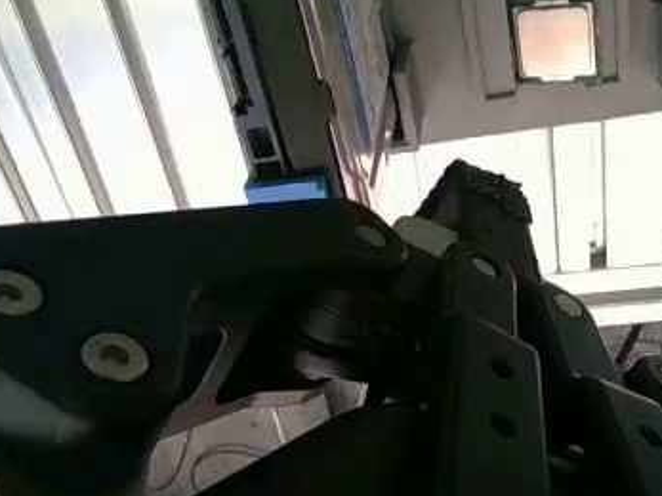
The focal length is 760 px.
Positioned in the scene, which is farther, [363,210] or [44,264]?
[363,210]

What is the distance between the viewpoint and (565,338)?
11.3cm

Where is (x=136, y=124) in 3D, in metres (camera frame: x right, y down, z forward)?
(-0.089, -0.057, 0.366)

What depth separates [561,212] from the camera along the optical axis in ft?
1.171

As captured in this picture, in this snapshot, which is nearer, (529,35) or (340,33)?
(340,33)

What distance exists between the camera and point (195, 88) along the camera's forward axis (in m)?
0.352

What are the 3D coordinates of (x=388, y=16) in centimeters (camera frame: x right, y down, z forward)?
(2.4, -9.5, 31.0)

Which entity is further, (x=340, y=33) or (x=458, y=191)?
(x=340, y=33)

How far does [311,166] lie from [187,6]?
17.5 cm

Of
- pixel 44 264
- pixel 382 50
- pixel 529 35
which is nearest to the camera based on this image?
pixel 44 264

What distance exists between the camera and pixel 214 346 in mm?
98

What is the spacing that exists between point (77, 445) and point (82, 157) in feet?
1.084

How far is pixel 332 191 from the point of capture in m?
0.190

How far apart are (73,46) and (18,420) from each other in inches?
12.17

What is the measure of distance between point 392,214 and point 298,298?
268mm

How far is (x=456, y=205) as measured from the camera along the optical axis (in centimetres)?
14.5

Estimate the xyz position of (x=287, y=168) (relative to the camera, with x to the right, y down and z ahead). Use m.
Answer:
(-0.010, -0.020, 0.190)

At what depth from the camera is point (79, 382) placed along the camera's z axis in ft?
0.237

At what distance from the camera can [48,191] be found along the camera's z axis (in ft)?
1.289

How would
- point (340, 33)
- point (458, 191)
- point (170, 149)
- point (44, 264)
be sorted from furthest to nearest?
1. point (170, 149)
2. point (340, 33)
3. point (458, 191)
4. point (44, 264)

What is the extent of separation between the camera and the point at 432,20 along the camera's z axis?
0.308 meters

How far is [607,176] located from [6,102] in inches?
11.08

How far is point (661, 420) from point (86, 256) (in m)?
0.073
